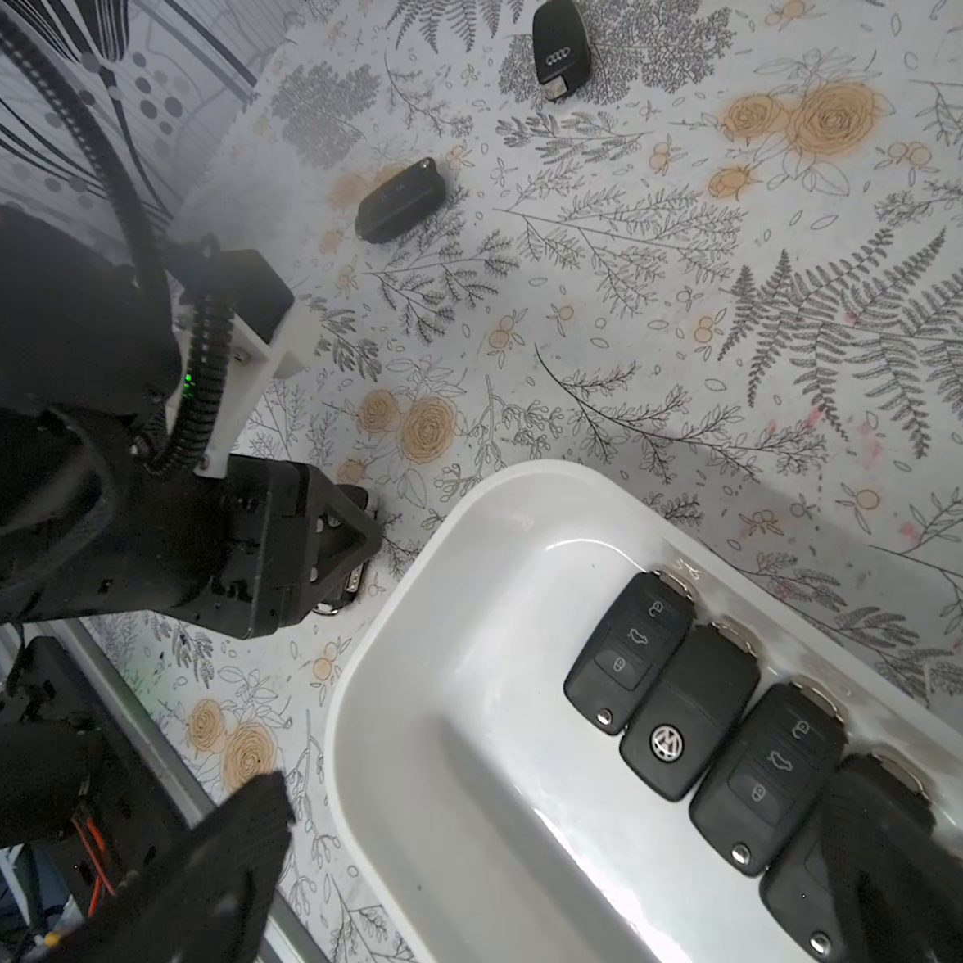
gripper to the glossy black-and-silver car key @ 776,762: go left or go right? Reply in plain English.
For the glossy black-and-silver car key @ 776,762, it's right.
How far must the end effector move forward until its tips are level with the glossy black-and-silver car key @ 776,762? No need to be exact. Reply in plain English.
The glossy black-and-silver car key @ 776,762: 81 millimetres.
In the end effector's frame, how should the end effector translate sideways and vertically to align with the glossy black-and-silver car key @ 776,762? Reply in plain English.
The alignment correction needed for the glossy black-and-silver car key @ 776,762 in the end effector's frame is 83 millimetres right and 90 millimetres down.
